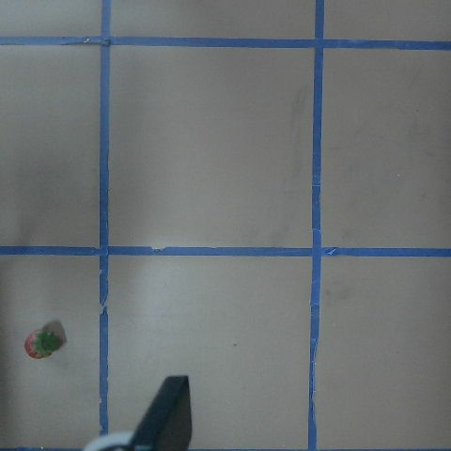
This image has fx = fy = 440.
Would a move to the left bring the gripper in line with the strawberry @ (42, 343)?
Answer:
Yes
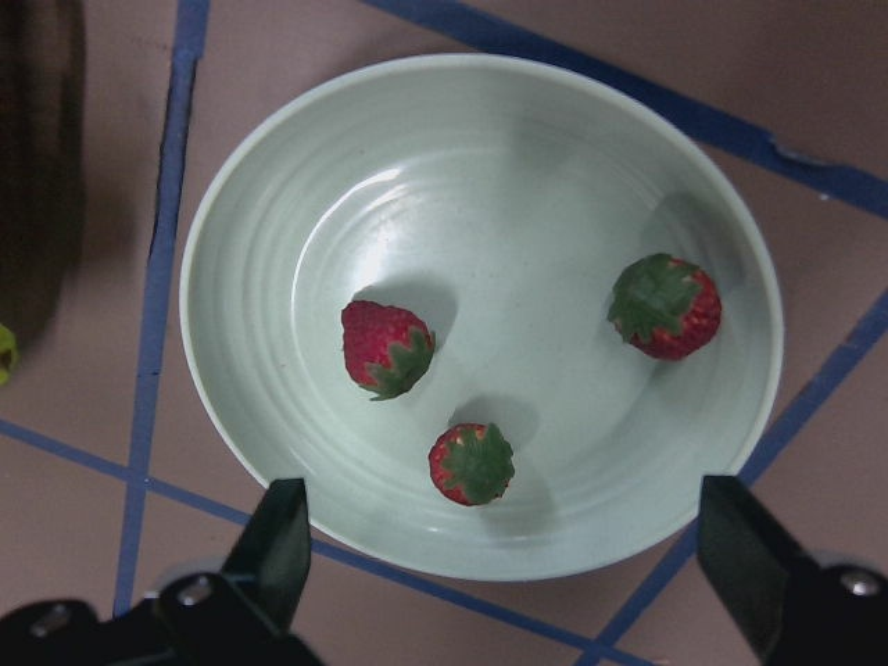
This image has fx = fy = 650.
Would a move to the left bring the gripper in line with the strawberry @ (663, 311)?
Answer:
No
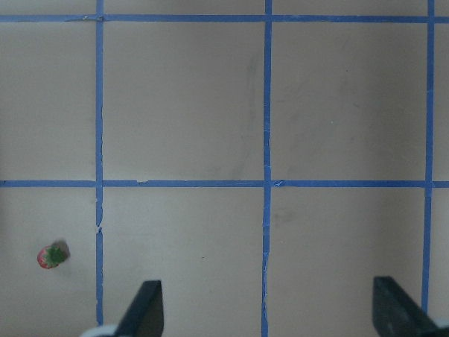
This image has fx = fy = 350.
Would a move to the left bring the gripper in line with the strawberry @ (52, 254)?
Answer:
Yes
